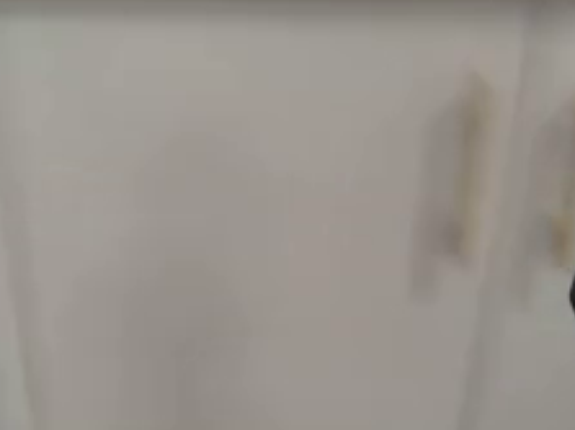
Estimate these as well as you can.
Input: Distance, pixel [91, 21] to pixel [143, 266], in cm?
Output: About 20.1 cm
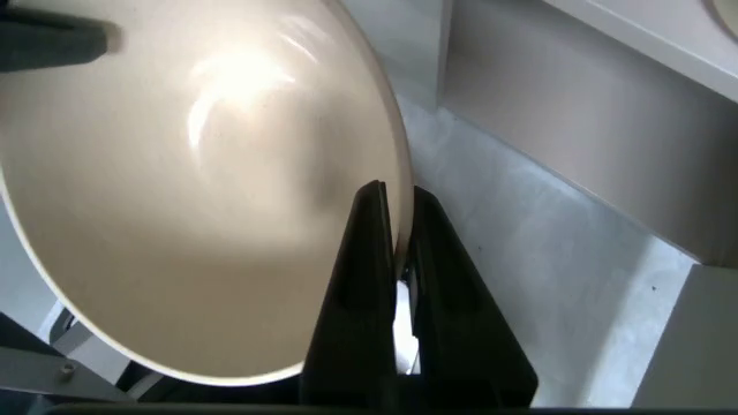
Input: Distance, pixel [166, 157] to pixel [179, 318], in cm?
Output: About 8.9 cm
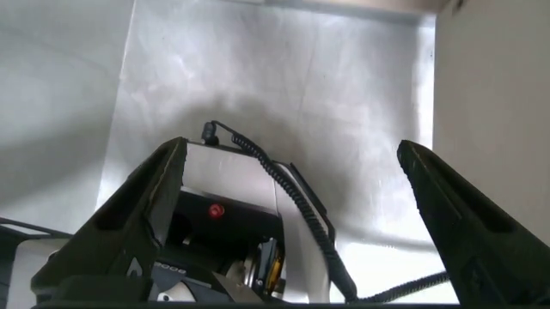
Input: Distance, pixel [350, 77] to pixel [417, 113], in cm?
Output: About 19.8 cm
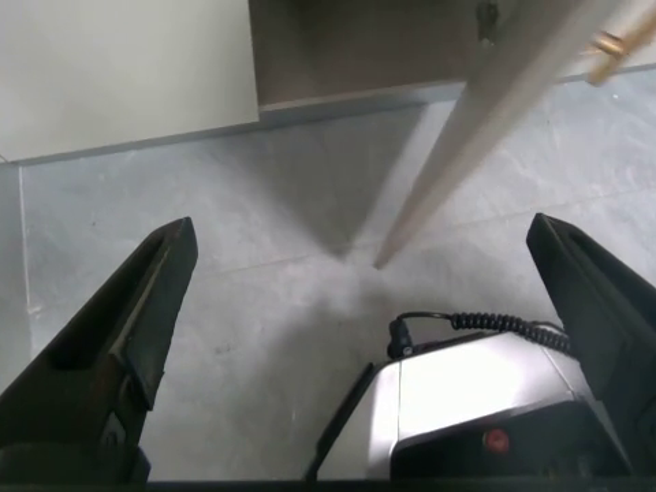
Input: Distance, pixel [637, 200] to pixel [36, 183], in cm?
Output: About 119.2 cm
